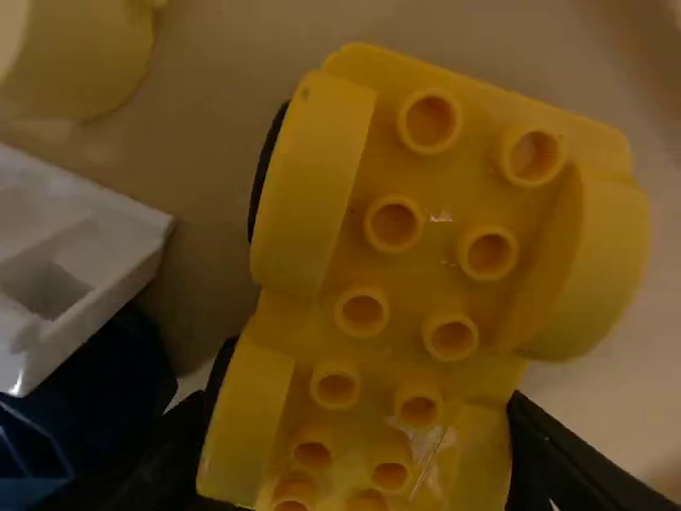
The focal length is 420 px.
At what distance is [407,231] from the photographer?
0.06m

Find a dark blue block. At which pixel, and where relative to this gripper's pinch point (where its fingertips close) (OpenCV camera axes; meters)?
[92,399], offset (-0.047, -0.009, -0.020)

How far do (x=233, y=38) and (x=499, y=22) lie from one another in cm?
5.1

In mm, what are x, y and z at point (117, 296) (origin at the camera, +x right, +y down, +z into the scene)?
(-43, 7, 77)

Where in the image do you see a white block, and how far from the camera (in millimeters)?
(80, 261), 73 millimeters

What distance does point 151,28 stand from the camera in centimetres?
7.6

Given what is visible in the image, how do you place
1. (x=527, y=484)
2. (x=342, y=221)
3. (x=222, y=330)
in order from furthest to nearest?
(x=222, y=330)
(x=527, y=484)
(x=342, y=221)

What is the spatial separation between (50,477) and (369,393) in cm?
5.8

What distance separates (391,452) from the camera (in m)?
0.07

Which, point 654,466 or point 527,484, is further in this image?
point 654,466

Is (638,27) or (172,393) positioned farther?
(172,393)

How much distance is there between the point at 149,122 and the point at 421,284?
0.07 metres

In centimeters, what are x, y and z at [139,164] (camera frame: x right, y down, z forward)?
(-4.5, -2.0, 8.9)

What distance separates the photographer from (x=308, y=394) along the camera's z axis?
7.3cm

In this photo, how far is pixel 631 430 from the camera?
4.27 inches

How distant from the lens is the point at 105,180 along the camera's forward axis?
9.0cm

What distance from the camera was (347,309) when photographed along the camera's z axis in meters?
0.07

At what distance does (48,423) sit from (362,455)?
0.05 metres

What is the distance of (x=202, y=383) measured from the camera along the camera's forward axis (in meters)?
0.10
